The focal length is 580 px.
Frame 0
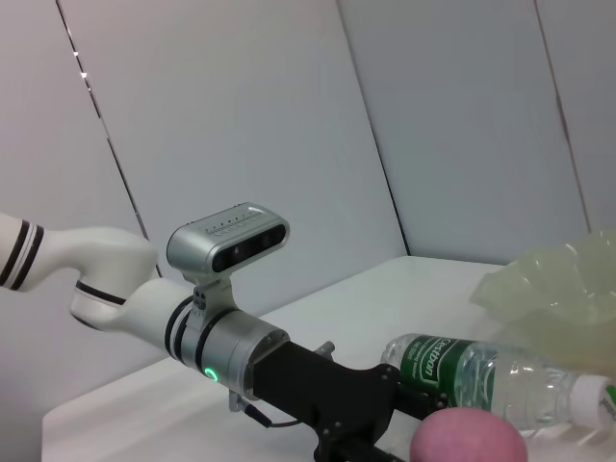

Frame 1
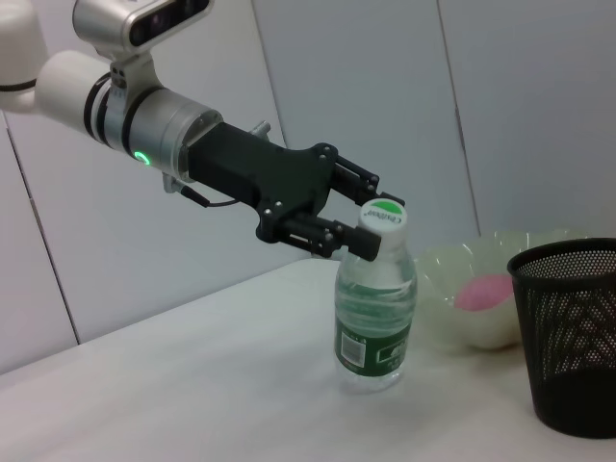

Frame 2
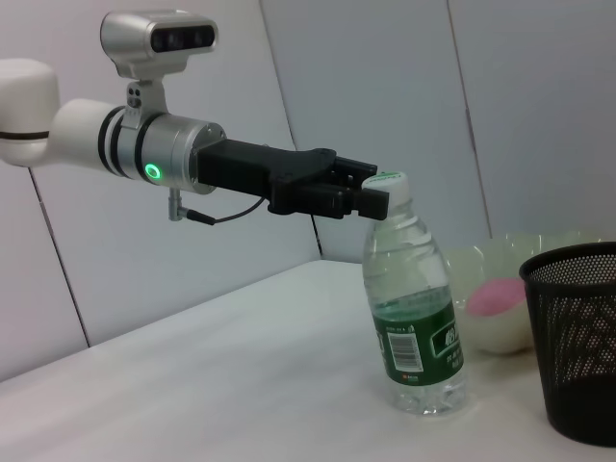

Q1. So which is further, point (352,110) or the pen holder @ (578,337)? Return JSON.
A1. {"result": "point (352,110)"}

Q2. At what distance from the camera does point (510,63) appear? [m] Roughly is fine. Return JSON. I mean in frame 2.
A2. {"result_m": 0.59}

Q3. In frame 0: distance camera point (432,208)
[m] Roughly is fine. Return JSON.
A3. {"result_m": 0.89}

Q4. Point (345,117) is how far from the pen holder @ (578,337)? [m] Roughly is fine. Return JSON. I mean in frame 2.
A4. {"result_m": 0.56}

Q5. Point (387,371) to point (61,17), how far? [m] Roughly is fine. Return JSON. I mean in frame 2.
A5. {"result_m": 0.65}

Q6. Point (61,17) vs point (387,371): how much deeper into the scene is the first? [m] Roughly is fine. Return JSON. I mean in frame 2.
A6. {"result_m": 0.34}

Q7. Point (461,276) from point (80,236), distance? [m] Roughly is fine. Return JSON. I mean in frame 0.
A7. {"result_m": 0.49}

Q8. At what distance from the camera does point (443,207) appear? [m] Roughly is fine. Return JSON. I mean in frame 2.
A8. {"result_m": 0.73}

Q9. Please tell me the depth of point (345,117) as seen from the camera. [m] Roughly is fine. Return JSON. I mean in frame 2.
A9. {"result_m": 0.84}

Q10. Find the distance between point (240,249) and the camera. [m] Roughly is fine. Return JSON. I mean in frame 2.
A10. {"result_m": 0.94}

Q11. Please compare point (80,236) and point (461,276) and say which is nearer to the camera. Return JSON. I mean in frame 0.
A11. {"result": "point (80,236)"}

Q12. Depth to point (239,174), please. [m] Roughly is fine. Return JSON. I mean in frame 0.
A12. {"result_m": 0.88}

